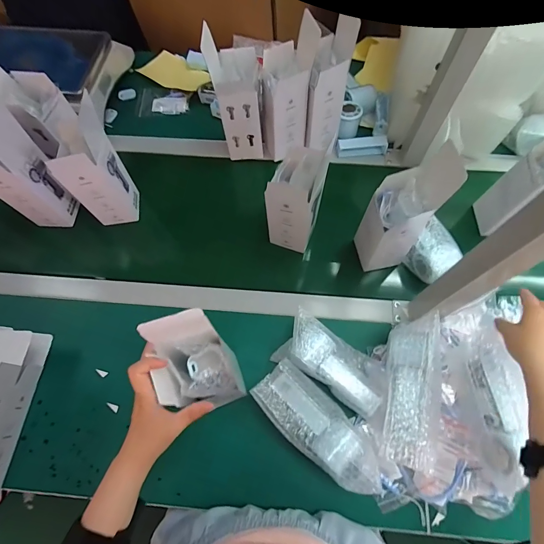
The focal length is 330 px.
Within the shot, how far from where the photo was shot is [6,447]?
486 mm

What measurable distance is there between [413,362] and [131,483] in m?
0.383

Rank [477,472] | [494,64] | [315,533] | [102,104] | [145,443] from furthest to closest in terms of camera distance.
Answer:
[102,104]
[494,64]
[477,472]
[315,533]
[145,443]

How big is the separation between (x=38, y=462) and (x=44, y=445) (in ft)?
0.077

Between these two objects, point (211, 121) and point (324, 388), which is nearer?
point (324, 388)

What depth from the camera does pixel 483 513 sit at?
46.1 centimetres

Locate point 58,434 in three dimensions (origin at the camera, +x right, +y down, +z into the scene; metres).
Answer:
(-0.339, 0.259, 0.524)

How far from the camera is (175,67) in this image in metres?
0.807

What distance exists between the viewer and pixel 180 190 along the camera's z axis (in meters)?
1.073

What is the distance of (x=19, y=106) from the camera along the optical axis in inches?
20.18

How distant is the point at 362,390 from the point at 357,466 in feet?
0.323

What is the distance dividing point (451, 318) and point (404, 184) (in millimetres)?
231

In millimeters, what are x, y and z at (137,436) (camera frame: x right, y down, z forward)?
(-147, 180, 361)

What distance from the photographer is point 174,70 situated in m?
0.803

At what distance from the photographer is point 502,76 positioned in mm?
530

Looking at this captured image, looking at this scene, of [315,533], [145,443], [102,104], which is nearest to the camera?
[145,443]

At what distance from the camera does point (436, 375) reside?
1.593 ft

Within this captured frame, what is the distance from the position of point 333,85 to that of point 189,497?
703mm

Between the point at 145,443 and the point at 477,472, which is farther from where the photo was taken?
the point at 477,472

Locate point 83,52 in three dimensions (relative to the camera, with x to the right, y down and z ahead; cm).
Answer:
(-40.1, -46.6, 70.1)

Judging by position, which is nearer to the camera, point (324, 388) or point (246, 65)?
point (324, 388)

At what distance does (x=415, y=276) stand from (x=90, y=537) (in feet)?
1.934

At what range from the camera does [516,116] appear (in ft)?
1.947
